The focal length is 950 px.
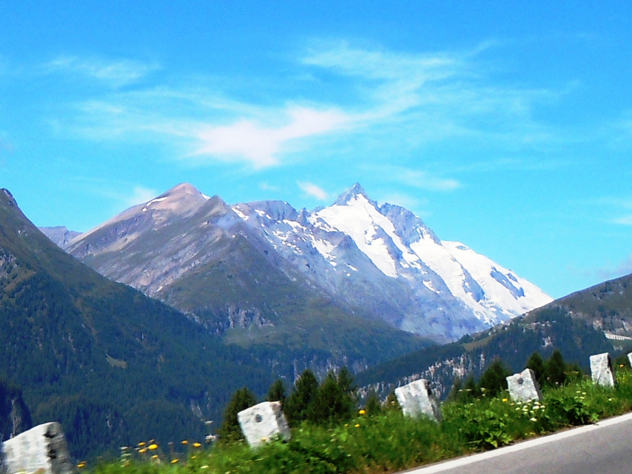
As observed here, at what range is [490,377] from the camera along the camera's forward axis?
68359 millimetres

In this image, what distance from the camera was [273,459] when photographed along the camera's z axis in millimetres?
9667

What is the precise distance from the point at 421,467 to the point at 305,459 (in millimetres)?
1742

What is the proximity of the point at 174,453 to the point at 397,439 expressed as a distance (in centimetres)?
270

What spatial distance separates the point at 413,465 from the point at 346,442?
0.99 metres

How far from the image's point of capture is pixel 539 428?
44.7 ft

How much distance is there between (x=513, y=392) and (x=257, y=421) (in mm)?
5612

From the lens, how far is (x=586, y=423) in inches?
569

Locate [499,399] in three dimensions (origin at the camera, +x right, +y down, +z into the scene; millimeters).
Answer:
(2676, 2409, 14535)

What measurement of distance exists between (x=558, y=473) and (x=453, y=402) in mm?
5343

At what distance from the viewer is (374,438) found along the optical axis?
36.4 feet

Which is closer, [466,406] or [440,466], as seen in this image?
[440,466]

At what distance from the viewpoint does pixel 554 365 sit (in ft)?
250

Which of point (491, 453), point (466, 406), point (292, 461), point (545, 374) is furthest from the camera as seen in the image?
point (545, 374)

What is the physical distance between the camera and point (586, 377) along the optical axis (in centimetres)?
1831

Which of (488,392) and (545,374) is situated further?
(545,374)

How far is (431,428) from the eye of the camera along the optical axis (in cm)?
1200

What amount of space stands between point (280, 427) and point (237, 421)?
0.91 meters

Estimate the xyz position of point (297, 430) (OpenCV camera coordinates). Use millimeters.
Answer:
(-214, 2183, 10720)

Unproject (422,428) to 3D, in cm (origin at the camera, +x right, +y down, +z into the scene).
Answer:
(129, 235, 1191)

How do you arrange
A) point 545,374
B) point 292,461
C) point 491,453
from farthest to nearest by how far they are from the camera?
point 545,374, point 491,453, point 292,461

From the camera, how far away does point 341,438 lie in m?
10.6

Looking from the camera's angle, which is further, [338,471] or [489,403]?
[489,403]
